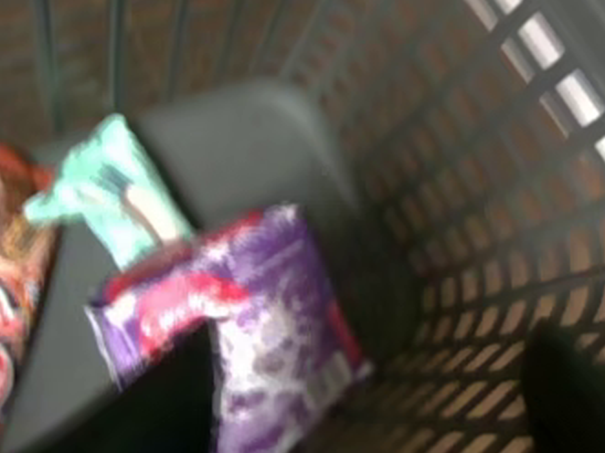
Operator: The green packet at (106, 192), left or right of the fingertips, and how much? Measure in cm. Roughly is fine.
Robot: 16 centimeters to the left
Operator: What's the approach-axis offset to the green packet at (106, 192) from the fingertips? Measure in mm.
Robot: 232 millimeters
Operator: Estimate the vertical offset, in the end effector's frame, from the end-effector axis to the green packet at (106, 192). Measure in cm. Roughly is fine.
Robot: 11 centimeters down
